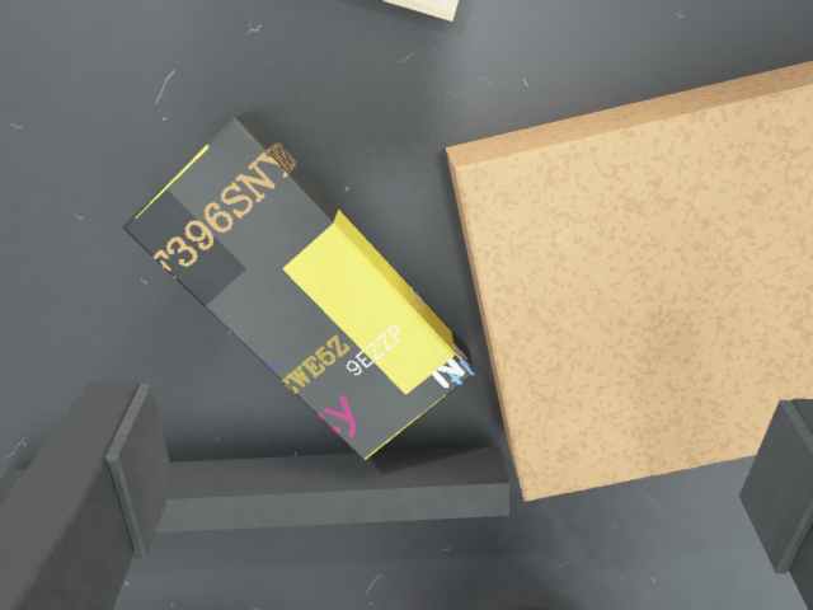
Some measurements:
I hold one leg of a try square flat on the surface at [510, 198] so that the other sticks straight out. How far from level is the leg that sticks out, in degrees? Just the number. 90
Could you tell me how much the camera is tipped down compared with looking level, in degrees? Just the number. 70
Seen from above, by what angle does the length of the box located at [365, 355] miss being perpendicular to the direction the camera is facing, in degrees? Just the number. 49
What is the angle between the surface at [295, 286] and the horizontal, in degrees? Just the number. 0
